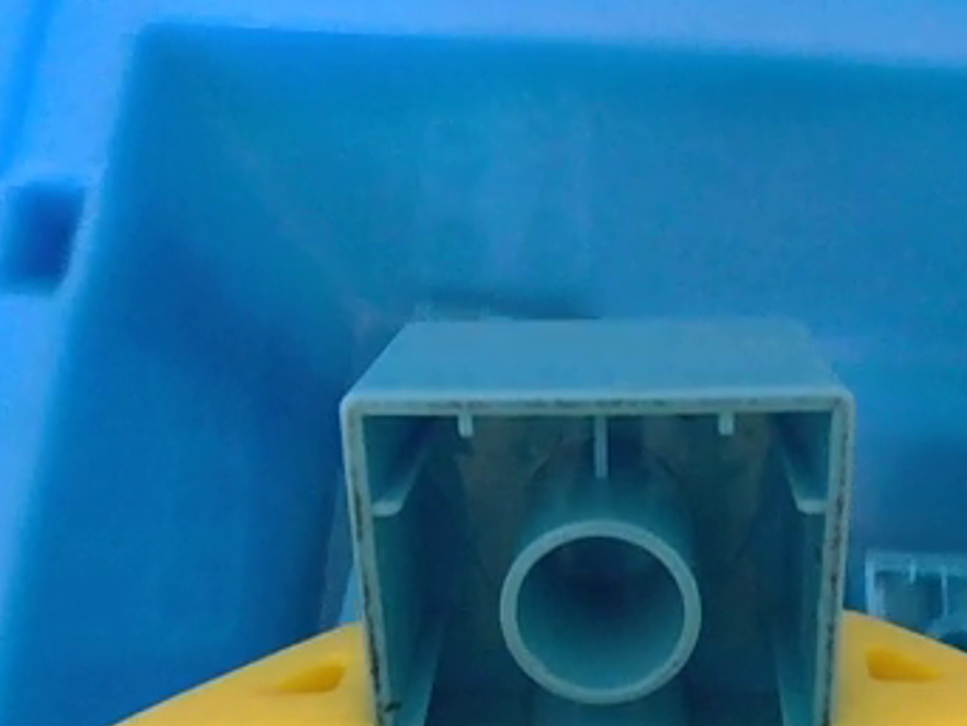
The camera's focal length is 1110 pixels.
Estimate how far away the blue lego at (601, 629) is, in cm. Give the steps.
Real size ≈ 2.8 cm
Edge pixels: (368, 629), (832, 629)
Apparent size = 832 - 368 = 464 px
Depth = focal length × real size / apparent size = 1110 × 2.8 / 464 = 6.7 cm
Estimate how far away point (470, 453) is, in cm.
7.2
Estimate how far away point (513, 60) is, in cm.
11.9
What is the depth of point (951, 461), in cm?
20.7
